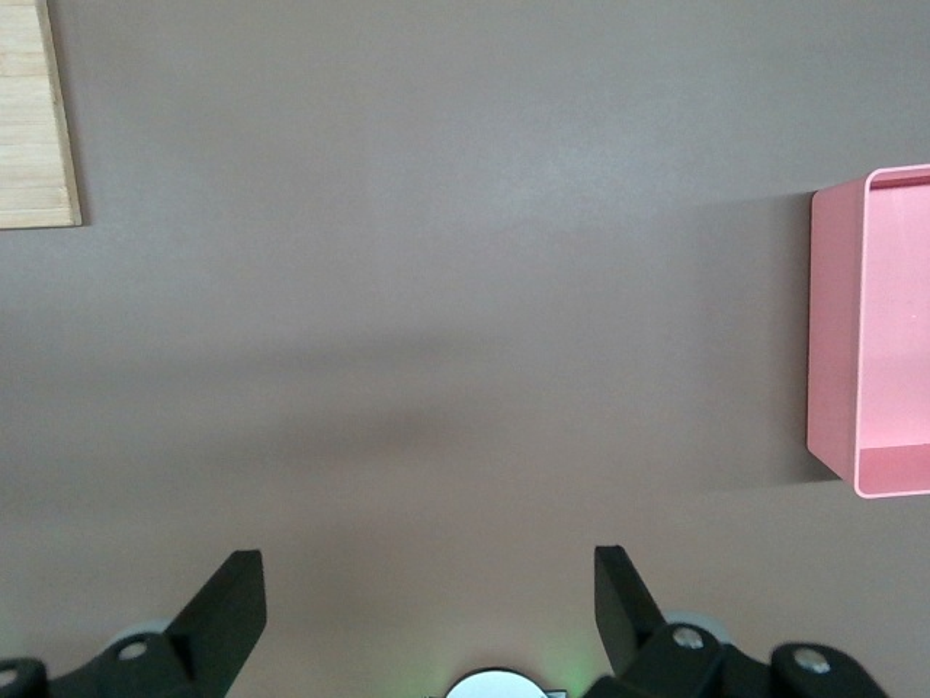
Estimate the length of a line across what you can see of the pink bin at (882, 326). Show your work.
Actual span ≈ 31.7 cm
Edges: (868, 175), (868, 496)
Span in pixels = 496 − 175 = 321 px
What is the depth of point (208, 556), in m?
0.700
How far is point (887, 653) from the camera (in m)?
0.700
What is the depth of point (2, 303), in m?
0.650
